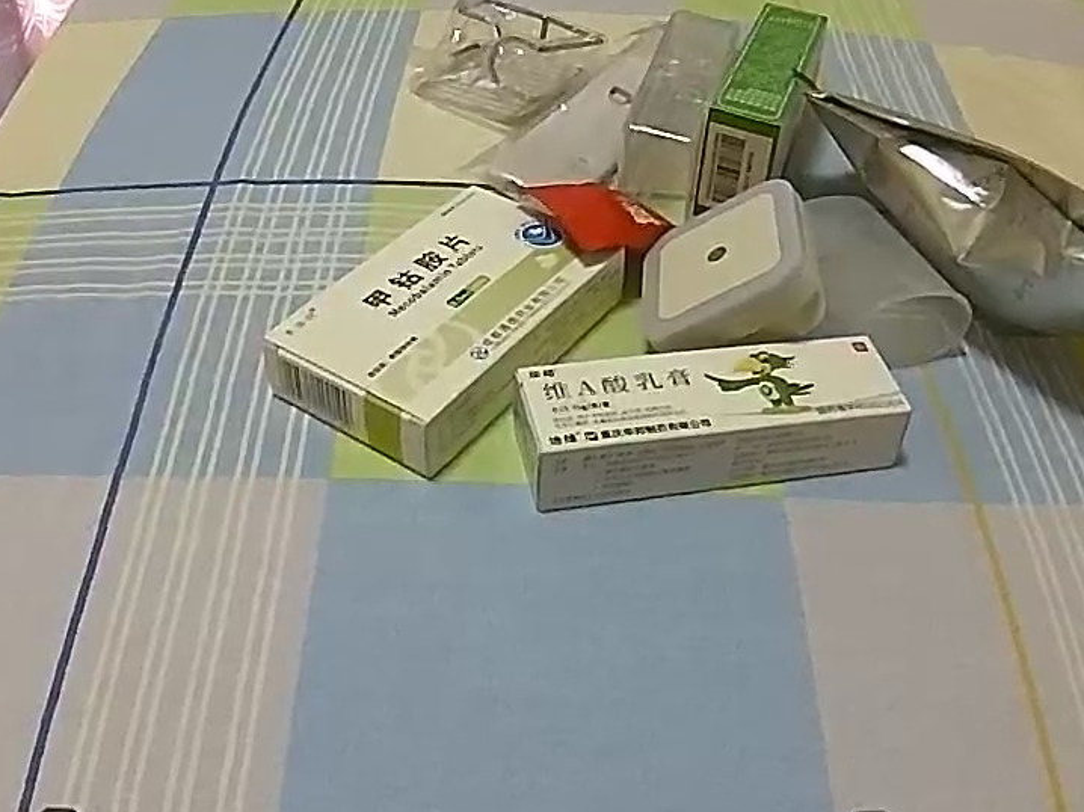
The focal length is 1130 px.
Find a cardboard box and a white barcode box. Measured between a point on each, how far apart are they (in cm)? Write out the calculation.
Cardboard box: at (705, 418), depth ≈ 34.0 cm
White barcode box: at (412, 344), depth ≈ 36.5 cm
Gap across the image ≈ 9.5 cm
Depth gap = 36.5 - 34.0 = 2.5 cm
Straight-line distance = √(gap across the image² + depth gap²) = √(9.5² + 2.5²) = 9.8 cm
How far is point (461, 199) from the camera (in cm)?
42.1
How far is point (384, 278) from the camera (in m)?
0.387
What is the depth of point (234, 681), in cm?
31.5
